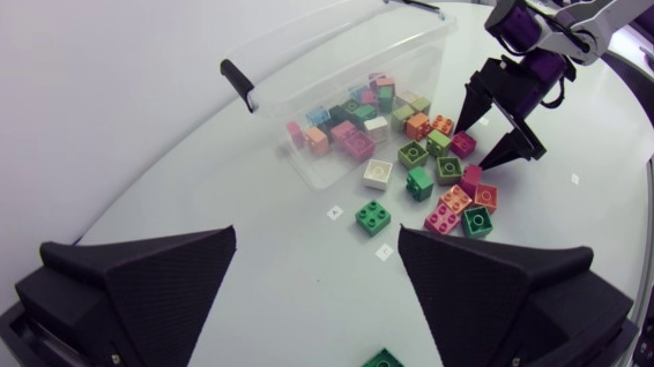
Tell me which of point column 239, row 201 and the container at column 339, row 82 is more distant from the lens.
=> point column 239, row 201
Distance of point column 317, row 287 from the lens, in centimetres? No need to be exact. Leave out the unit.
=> 29
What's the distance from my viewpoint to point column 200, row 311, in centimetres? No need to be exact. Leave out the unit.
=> 7
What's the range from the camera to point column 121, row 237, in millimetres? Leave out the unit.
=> 388
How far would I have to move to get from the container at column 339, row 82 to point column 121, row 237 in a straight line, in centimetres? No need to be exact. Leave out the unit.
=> 48
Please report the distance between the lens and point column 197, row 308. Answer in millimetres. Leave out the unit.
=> 64
